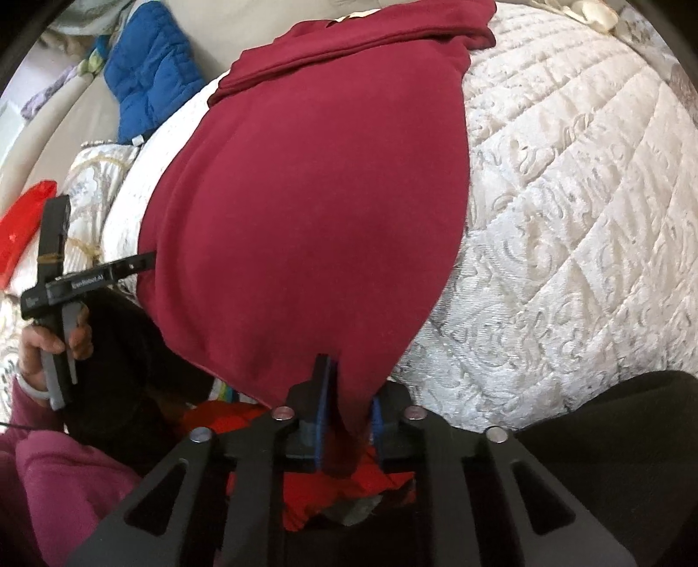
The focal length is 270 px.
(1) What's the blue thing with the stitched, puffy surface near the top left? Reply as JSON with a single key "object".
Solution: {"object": "cushion"}
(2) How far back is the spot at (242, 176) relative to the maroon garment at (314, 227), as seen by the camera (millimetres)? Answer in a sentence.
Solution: Compared with the maroon garment at (314, 227), the spot at (242, 176) is farther from the lens by 39mm.
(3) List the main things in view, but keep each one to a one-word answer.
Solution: fabric, gripper, hand, cushion, quilt, sleeve
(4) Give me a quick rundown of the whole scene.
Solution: A black gripper is closing around the lower end of a dark red piece of fabric, which is spread over a white quilted surface. At the left, a hand holds another dark gripper-like tool that reaches the fabric's edge. Behind are a blue cushion, pale upholstery and a bright red item.
